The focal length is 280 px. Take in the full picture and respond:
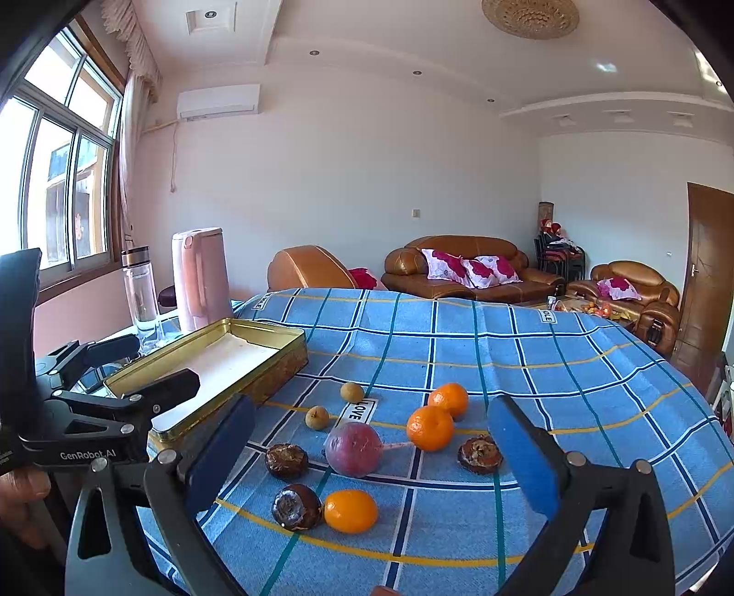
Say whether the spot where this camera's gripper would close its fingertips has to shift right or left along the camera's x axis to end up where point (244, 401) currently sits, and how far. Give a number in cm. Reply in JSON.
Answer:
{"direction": "left", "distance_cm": 5.0}

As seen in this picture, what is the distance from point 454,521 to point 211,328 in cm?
48.5

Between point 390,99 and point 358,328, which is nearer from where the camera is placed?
point 358,328

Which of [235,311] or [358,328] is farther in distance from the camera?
[235,311]

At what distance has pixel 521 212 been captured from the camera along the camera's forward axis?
3623 mm

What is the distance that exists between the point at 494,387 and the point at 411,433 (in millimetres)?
167

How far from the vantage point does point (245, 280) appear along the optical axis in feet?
8.112

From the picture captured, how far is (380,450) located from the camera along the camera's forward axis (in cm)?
22.3

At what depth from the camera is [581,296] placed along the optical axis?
261.7cm

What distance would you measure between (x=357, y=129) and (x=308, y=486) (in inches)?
119.47

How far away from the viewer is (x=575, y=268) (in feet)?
10.404

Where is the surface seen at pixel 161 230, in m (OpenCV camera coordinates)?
(-1.918, -0.781, 1.981)

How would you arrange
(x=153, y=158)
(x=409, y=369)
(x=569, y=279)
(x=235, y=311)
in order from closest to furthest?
(x=409, y=369) < (x=235, y=311) < (x=153, y=158) < (x=569, y=279)

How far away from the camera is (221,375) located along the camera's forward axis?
383 millimetres

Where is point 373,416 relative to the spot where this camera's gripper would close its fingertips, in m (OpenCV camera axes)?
(0.003, 0.082, 0.188)

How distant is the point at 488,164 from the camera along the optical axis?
125.07 inches

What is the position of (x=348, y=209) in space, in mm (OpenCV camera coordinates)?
(-219, -1064, 2674)

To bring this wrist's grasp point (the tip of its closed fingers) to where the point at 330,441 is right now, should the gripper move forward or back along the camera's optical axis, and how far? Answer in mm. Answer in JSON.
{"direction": "forward", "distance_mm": 95}

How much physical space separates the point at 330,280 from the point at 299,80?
2.292 meters

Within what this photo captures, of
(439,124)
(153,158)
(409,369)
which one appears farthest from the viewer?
(439,124)

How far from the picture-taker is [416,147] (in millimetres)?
2744

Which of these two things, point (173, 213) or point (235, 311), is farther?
point (173, 213)

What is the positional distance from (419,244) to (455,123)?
175.0cm

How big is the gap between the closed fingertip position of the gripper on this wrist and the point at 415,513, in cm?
14.2

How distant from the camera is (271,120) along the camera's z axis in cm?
208.4

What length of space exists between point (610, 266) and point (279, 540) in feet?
13.472

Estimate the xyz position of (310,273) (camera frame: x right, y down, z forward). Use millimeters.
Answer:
(-321, -228, 1489)
